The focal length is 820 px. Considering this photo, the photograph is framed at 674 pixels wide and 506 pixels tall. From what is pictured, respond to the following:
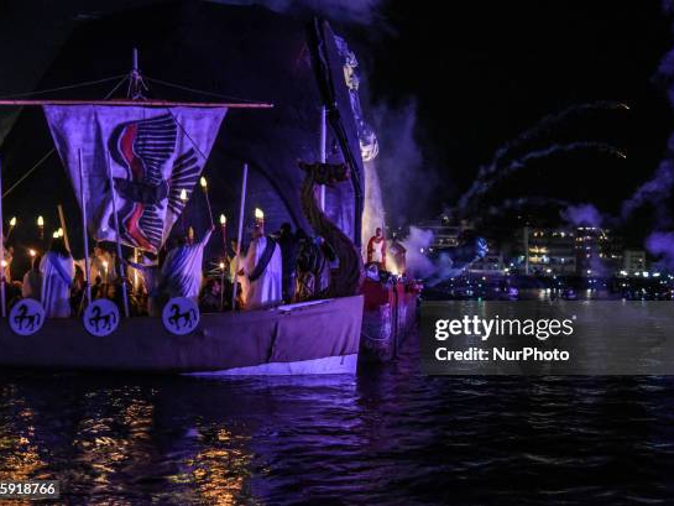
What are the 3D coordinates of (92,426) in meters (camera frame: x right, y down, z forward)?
(-3.99, 2.83, 13.45)

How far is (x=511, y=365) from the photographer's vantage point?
24.3m

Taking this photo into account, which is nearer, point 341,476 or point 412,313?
point 341,476

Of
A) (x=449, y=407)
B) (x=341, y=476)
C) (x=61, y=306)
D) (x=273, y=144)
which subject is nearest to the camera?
(x=341, y=476)

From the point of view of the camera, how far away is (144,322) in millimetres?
18240

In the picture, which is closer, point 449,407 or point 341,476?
point 341,476

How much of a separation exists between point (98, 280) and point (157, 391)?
6.05 m

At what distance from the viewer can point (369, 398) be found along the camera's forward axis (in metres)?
16.6

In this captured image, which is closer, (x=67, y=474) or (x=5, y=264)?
(x=67, y=474)

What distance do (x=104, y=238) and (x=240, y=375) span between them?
15.8 ft

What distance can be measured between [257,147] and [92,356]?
1853cm

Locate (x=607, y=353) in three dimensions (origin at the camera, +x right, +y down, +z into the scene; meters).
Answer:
(9.36, 3.46, 28.16)

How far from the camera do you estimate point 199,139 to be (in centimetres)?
2098

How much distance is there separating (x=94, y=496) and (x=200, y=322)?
28.5ft

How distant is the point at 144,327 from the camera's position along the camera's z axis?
59.9 ft

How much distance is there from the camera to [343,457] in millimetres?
11360

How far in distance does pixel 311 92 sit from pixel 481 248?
10.9m

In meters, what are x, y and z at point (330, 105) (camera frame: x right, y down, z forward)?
(-0.23, -5.54, 30.87)

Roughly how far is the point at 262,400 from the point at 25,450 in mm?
5324

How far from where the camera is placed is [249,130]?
118 ft

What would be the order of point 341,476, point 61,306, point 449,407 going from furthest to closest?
point 61,306
point 449,407
point 341,476

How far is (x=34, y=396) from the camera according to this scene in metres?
16.4

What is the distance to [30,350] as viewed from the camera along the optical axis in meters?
18.9
